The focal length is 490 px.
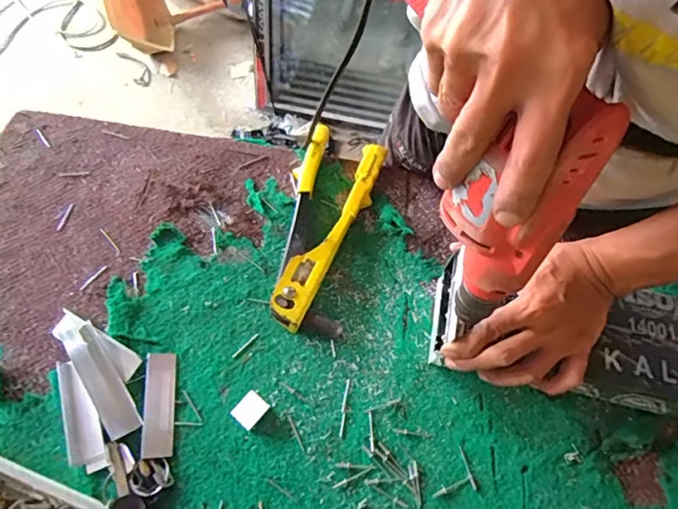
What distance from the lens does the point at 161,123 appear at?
139.8 centimetres

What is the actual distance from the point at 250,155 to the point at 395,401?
33.1 centimetres

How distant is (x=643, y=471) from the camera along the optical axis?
0.47m

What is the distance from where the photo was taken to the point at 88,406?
462 mm

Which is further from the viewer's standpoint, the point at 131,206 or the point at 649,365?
the point at 131,206

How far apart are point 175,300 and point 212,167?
17.1 cm

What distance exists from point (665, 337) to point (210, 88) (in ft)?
4.44

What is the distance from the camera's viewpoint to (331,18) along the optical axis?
220.0 centimetres

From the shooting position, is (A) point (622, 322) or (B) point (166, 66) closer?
(A) point (622, 322)

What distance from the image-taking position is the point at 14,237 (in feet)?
1.78

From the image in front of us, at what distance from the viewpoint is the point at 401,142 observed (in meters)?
0.58

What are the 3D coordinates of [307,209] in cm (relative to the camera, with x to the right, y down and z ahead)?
(-3.6, -5.1, 55.8)

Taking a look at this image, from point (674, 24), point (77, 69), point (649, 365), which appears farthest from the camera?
point (77, 69)

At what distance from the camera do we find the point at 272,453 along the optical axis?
1.504 feet

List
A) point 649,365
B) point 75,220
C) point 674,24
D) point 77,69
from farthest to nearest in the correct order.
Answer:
point 77,69 > point 75,220 > point 649,365 > point 674,24

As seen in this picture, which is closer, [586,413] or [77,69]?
[586,413]

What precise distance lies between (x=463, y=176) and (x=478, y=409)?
28.0 centimetres

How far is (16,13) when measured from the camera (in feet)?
5.17

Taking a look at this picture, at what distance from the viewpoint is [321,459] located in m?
0.46

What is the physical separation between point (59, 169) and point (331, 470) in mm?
457

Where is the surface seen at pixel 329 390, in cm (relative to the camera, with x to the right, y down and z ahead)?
(-0.9, 13.4, 48.8)

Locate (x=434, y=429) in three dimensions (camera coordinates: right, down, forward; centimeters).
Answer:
(9.2, 16.9, 47.5)

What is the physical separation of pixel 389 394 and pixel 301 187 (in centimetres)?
24.3
